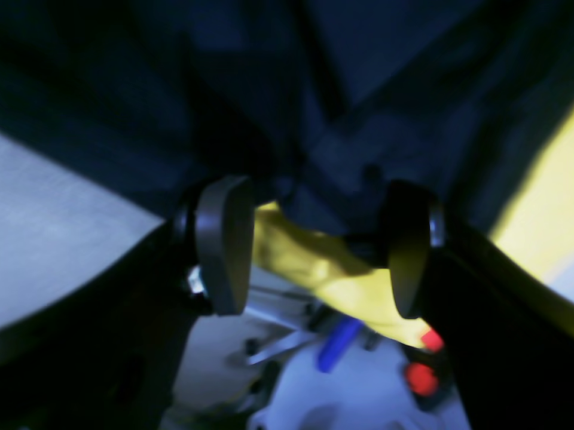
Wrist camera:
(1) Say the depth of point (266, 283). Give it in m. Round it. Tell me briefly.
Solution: Looking through the camera, point (266, 283) is about 0.20 m away.
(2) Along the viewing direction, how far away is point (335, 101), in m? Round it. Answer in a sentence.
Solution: From the look of it, point (335, 101) is 0.12 m from the camera.
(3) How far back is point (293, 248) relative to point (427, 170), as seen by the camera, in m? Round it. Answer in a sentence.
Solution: Point (293, 248) sits deeper in the scene than point (427, 170), by 0.02 m.
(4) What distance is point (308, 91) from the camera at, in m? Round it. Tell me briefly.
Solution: From the lens, point (308, 91) is about 0.12 m away.
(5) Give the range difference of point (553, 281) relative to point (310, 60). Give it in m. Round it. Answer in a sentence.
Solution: The camera's distance to point (553, 281) is greater than its distance to point (310, 60) by 0.15 m.
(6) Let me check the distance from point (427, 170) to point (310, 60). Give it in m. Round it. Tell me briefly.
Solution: Going straight from point (427, 170) to point (310, 60) covers 0.07 m.
